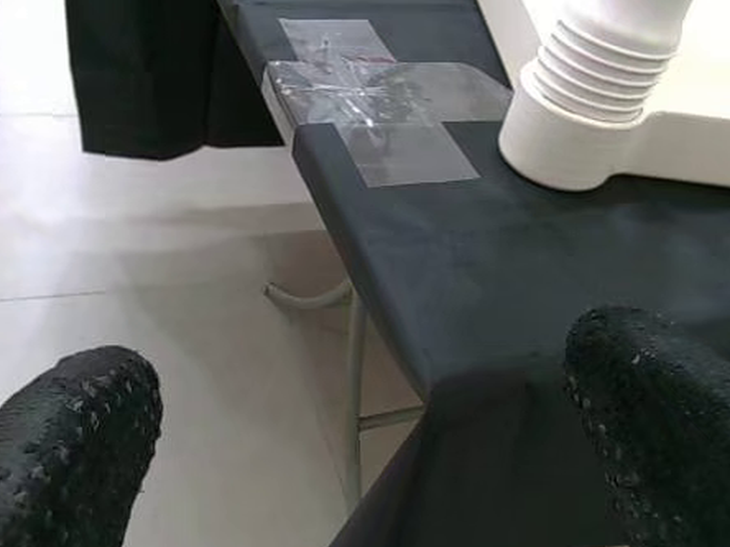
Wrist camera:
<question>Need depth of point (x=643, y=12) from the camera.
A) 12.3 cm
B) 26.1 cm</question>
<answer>B)</answer>
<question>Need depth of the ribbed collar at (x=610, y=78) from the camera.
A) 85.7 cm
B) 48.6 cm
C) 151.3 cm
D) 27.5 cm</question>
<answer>D)</answer>
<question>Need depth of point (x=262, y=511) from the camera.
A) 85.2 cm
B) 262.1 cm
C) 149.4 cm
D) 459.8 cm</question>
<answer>A)</answer>
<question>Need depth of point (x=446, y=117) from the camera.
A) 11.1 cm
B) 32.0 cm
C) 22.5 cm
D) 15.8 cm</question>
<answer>B)</answer>
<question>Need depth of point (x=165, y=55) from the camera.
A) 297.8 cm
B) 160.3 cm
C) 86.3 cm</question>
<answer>C)</answer>
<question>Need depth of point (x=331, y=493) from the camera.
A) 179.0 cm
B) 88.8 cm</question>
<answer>B)</answer>
